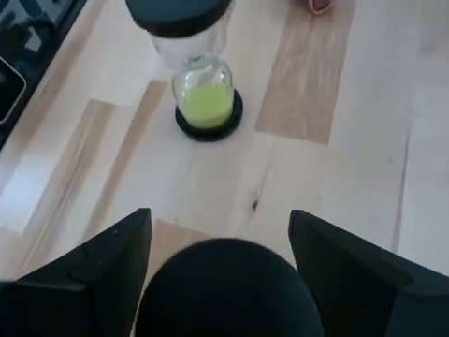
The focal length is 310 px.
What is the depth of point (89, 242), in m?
0.077
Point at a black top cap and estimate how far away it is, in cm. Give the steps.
Pixel: (174, 19)
Edges: (134, 19), (219, 19)
Apparent size = 219 - 134 = 85 px
Physical size ≈ 3.4 cm
Distance from the camera = focal length · physical size / apparent size = 310 · 3.4 / 85 = 12.4 cm
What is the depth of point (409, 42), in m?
0.204
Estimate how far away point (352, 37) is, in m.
0.215
